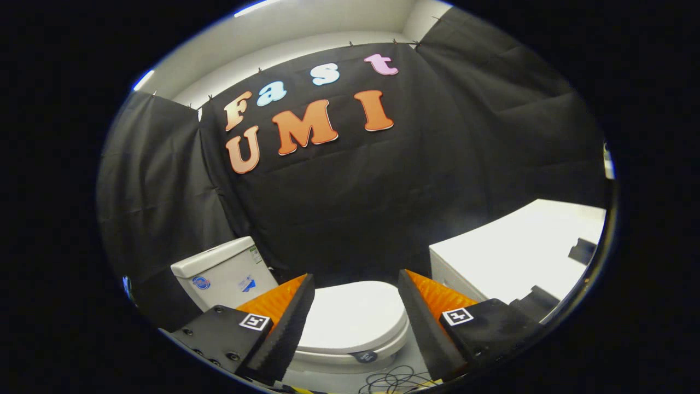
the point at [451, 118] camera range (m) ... 0.693
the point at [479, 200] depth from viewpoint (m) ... 0.738
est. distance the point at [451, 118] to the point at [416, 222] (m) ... 0.630
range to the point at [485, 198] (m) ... 0.733
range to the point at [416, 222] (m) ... 0.784
